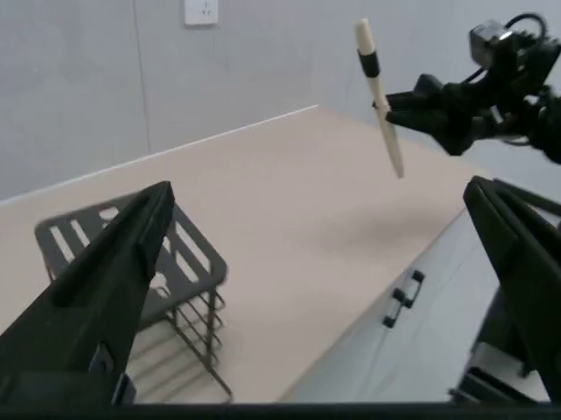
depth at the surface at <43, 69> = 26 in
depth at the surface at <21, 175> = 28 in
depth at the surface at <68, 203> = 28 in
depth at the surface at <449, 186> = 37 in
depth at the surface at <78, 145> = 30 in
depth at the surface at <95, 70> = 29 in
